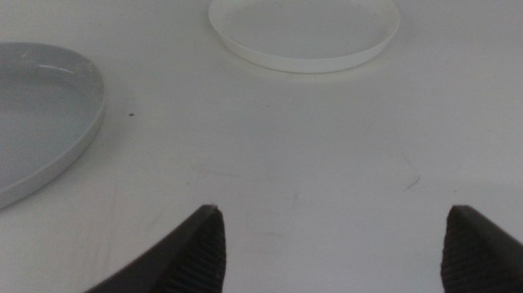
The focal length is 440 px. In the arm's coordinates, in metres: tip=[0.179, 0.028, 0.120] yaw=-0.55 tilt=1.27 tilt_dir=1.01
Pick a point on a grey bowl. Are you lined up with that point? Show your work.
Grey bowl: at (39, 126)
Where the gripper would land if it went straight down: below the picture
Gap right in the picture ≈ -0.203 m
Gap up in the picture ≈ 0.177 m
Picture right, in the arm's axes = (cos(yaw), sin(yaw)) = (cos(-0.55), sin(-0.55)) = (0.853, -0.523)
Picture up, in the arm's axes = (-sin(yaw), cos(yaw)) = (0.523, 0.853)
Move = gap right · picture right + gap up · picture up = -0.203 · (0.853, -0.523) + 0.177 · (0.523, 0.853) = (-0.081, 0.257) m
Goal = tip + move = (0.179, 0.028) + (-0.081, 0.257) = (0.098, 0.285) m
Distance to move = √((-0.081)² + 0.257²) = 0.269 m
Lined up (within 0.02 m)? 0.269 ≥ 0.02, so no
